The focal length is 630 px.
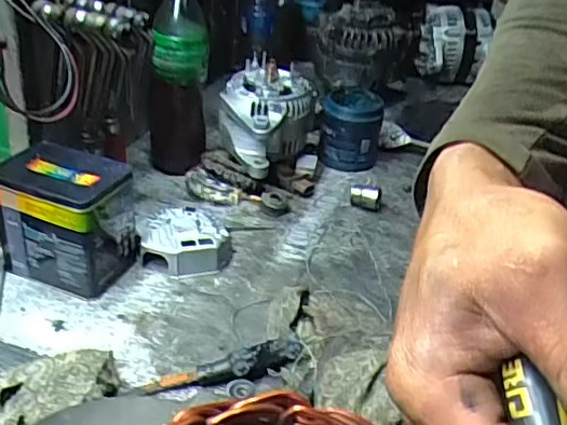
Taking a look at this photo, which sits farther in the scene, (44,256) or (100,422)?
(44,256)

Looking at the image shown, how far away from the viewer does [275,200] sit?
88.2 centimetres

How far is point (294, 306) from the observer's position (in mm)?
657

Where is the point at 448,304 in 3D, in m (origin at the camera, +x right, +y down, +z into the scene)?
(0.051, 0.029, 0.195)

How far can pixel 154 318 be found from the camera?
2.196 feet

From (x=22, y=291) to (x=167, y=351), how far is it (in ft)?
0.613

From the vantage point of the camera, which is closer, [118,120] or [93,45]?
[93,45]

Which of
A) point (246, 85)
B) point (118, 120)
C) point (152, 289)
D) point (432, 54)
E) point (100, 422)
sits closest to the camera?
point (100, 422)

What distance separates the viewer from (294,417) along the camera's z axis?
0.188 metres

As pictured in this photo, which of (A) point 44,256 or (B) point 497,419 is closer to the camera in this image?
(B) point 497,419

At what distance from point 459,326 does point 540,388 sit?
1.11 inches

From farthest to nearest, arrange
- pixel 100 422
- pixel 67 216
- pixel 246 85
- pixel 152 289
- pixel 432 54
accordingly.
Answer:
pixel 432 54, pixel 246 85, pixel 152 289, pixel 67 216, pixel 100 422

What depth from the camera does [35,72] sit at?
2.292 feet

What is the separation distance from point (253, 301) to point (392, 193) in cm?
32.6

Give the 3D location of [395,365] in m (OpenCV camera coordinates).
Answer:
(0.036, 0.048, 0.199)

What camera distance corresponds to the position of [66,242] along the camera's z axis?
25.52 inches

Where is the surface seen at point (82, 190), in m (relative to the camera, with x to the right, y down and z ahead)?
(-0.206, -0.023, 0.640)

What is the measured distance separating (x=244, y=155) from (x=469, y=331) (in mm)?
718

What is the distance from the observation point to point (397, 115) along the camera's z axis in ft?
3.923

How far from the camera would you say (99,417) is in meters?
0.282

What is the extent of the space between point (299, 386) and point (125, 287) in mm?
242

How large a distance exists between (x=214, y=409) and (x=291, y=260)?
600 millimetres

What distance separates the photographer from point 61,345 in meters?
0.622
